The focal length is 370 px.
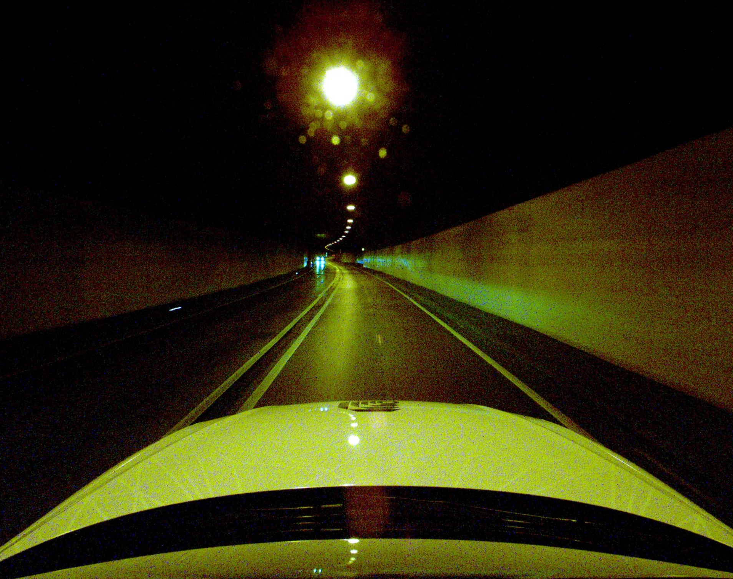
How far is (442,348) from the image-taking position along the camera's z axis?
21.2 ft

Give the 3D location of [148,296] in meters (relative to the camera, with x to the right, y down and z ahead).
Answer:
(-6.25, 0.16, 10.68)

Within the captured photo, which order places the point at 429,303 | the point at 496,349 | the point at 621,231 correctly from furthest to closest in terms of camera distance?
1. the point at 429,303
2. the point at 496,349
3. the point at 621,231

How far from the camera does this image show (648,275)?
451 cm

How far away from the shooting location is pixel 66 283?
25.2ft

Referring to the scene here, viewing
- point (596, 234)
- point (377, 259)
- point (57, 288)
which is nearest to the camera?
point (596, 234)

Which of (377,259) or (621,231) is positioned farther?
(377,259)

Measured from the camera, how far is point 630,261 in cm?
481

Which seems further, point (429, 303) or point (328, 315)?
point (429, 303)

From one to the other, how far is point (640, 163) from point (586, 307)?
219cm

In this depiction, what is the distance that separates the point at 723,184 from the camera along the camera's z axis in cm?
351

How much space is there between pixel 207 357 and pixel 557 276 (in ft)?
20.3

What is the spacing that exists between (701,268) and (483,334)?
12.7 ft

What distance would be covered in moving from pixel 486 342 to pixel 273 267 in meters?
22.4

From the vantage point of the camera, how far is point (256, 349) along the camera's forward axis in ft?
22.0

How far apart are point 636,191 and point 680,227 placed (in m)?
0.83

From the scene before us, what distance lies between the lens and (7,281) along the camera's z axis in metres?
6.38

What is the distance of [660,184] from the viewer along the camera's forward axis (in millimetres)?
4246

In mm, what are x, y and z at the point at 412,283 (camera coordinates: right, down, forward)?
(2517, -354, 20704)

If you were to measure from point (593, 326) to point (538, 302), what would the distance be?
1.76 m

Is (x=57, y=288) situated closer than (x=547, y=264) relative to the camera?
No

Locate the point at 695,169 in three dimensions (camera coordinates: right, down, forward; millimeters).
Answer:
(3400, -1224, 3795)

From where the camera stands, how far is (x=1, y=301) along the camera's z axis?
630 centimetres
